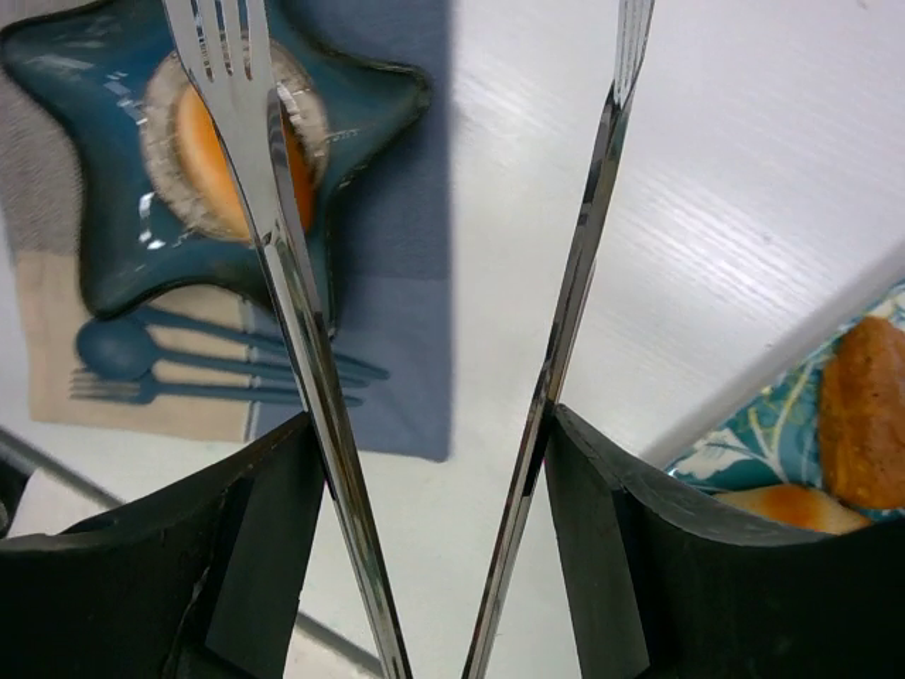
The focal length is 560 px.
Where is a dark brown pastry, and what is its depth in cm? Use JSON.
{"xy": [863, 389], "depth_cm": 26.4}
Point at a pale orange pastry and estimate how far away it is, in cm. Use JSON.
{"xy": [796, 505], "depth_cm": 27.4}
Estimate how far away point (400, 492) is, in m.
0.339
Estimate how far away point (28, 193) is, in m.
0.319
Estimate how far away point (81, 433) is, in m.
0.361
